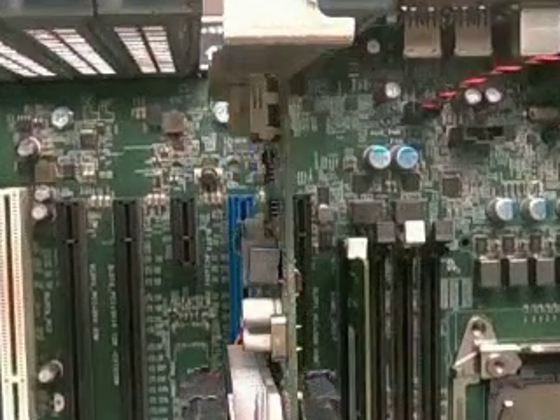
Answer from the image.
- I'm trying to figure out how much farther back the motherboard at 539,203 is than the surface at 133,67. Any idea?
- 3.8cm
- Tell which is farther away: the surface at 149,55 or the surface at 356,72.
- the surface at 356,72
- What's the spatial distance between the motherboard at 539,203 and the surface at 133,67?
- 15.1cm
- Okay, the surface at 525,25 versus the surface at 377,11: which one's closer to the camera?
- the surface at 377,11
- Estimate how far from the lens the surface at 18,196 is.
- 22.8cm
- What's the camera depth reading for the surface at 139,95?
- 24.5cm
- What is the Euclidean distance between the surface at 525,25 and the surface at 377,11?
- 10.4cm
